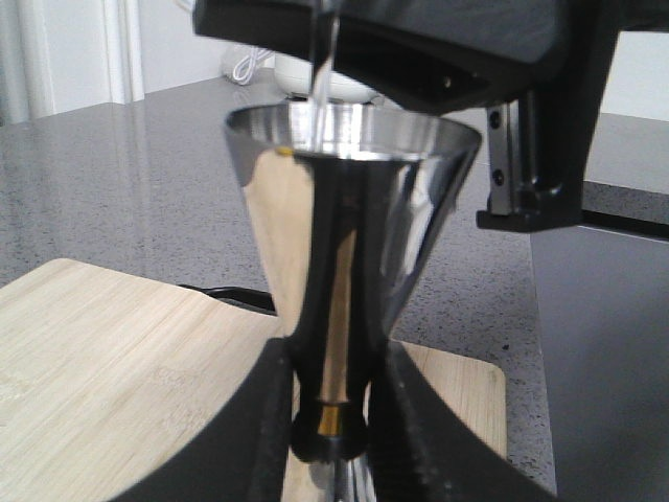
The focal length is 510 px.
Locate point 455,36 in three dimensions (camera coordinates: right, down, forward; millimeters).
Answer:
(25, -40, 108)

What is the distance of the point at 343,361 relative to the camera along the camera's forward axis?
0.318ft

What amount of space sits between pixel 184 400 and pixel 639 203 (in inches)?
24.43

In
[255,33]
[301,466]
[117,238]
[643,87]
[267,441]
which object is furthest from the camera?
[643,87]

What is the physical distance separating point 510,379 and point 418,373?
8.56 inches

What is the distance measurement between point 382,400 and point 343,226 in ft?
0.111

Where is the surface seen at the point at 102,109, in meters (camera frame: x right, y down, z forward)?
(-0.345, -0.179, 0.771)

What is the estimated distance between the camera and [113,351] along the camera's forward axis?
253mm

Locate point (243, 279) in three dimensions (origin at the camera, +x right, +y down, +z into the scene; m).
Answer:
(-0.065, 0.035, 0.362)

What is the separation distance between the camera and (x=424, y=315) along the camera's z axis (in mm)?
341

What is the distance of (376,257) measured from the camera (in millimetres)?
83

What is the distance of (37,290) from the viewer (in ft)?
0.968

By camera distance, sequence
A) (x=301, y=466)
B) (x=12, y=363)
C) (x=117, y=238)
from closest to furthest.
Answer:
(x=301, y=466), (x=12, y=363), (x=117, y=238)

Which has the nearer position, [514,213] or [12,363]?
[514,213]

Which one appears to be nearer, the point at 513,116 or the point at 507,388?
the point at 513,116

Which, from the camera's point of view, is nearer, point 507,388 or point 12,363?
point 12,363

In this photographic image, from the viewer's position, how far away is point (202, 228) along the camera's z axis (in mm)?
433

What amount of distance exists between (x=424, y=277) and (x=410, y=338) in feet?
0.266

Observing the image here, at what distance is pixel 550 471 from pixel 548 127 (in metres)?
0.174

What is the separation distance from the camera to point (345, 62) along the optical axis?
13.4 centimetres

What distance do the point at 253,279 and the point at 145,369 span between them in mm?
127

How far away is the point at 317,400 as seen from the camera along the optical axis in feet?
0.340

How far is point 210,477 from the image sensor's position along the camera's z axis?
65mm
